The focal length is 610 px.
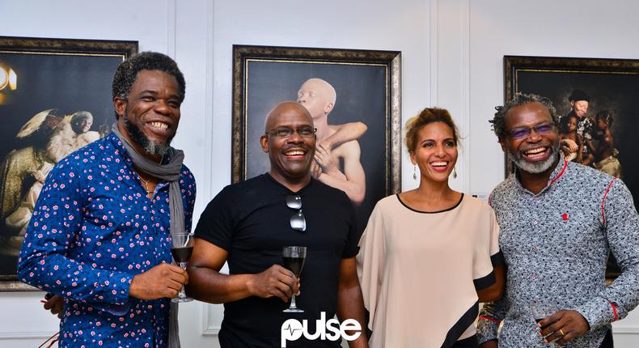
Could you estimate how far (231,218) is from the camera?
243 centimetres

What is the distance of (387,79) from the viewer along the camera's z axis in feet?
13.1

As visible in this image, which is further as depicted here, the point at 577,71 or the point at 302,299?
the point at 577,71

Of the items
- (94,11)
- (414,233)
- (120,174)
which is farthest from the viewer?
(94,11)

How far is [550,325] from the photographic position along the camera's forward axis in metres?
2.38

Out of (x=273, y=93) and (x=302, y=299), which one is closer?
(x=302, y=299)

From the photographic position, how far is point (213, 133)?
3.89 meters

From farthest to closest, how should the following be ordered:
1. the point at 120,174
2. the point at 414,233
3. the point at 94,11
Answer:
the point at 94,11, the point at 414,233, the point at 120,174

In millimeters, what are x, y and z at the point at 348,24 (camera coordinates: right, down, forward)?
(189, -980, 4012)

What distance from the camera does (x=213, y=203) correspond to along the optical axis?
249 cm

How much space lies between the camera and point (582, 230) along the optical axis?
8.43ft

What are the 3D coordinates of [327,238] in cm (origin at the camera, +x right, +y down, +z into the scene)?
(3, 26, 245)

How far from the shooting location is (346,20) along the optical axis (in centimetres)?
401

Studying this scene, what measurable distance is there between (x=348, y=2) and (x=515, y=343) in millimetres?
2427

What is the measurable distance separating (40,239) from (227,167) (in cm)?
193

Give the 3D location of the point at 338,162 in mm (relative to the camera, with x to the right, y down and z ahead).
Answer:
(122, -75, 3922)

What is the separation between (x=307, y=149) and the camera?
2.52 m

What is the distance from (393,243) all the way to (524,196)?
2.14 ft

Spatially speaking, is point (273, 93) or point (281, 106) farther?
point (273, 93)

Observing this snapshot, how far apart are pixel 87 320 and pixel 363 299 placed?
117 cm

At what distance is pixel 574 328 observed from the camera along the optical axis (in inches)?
94.7

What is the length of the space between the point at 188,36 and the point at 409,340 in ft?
7.89

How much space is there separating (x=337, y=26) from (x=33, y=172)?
2107 mm
